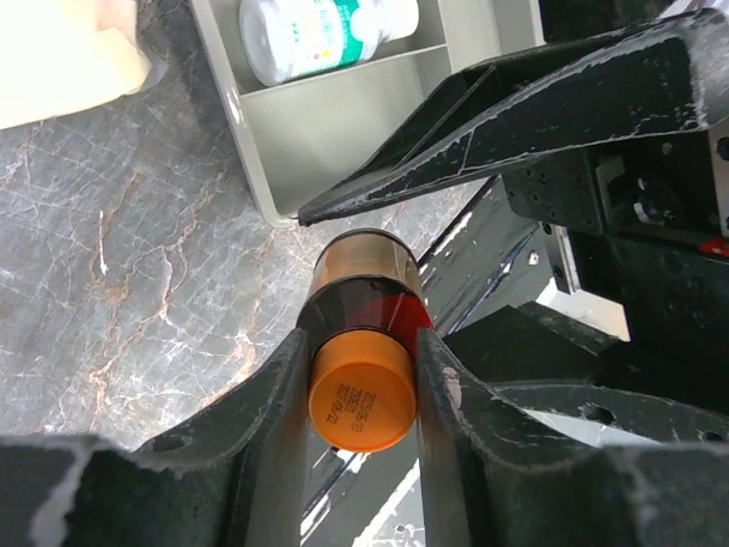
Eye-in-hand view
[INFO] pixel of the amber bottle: 366,280
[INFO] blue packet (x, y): Not found.
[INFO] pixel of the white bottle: 327,29
